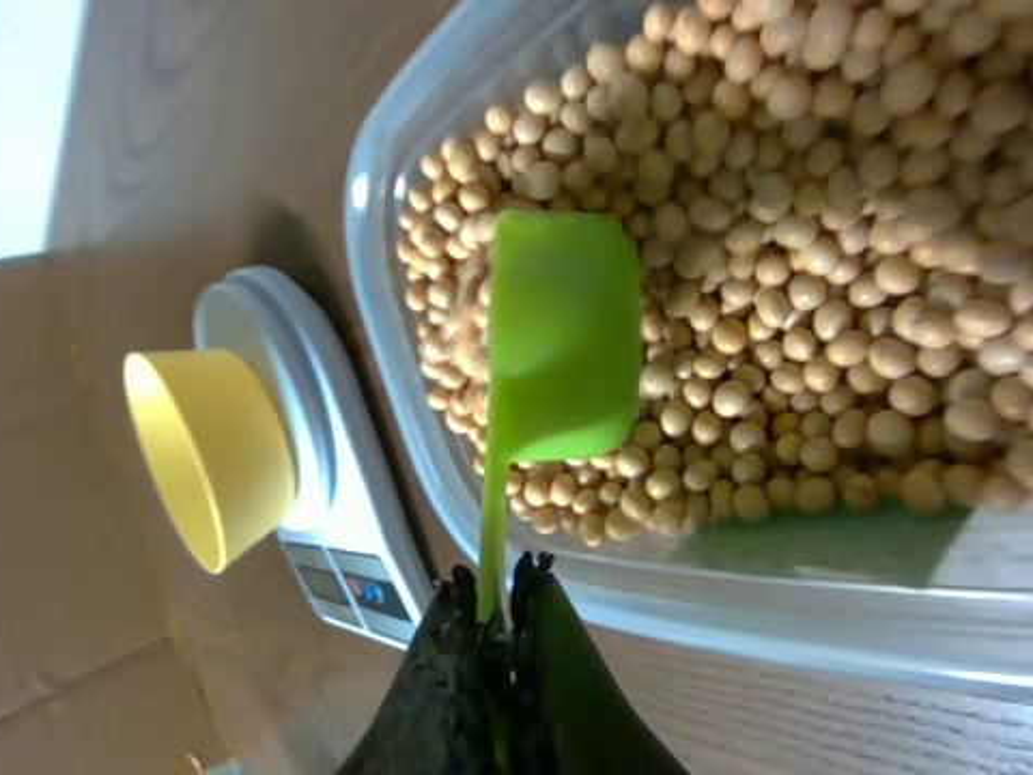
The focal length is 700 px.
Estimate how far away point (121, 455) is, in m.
0.967
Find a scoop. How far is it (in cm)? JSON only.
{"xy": [567, 270], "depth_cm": 10.8}
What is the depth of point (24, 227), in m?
0.889
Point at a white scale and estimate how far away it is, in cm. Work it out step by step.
Location: (343, 534)
Edge pixels: (239, 272), (393, 643)
Span in pixels = sqrt((393 - 239)^2 + (643 - 272)^2) = 402 px
Real span ≈ 21.2 cm
Distance = focal length * real span / span in pixels = 700 * 21.2 / 402 = 36.9 cm
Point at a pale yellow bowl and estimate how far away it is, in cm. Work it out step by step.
Location: (205, 412)
Edge pixels: (182, 352), (251, 544)
Span in pixels = sqrt((251 - 182)^2 + (544 - 352)^2) = 204 px
Real span ≈ 9.8 cm
Distance = focal length * real span / span in pixels = 700 * 9.8 / 204 = 33.6 cm
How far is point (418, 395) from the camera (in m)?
0.175
